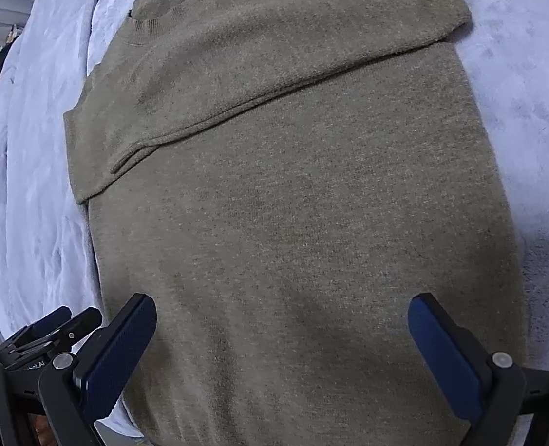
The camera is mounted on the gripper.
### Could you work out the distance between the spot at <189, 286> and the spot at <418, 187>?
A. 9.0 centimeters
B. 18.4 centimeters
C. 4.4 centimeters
B

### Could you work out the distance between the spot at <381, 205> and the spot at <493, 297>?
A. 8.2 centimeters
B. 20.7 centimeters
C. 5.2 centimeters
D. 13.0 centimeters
A

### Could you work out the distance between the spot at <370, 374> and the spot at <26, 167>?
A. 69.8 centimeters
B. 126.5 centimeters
A

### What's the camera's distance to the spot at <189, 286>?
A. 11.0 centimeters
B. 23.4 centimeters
B

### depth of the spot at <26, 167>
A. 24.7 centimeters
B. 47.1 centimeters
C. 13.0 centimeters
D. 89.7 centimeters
B

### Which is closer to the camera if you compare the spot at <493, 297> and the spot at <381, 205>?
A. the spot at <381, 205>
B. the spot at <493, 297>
B

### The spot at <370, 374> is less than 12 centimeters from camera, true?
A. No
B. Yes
A

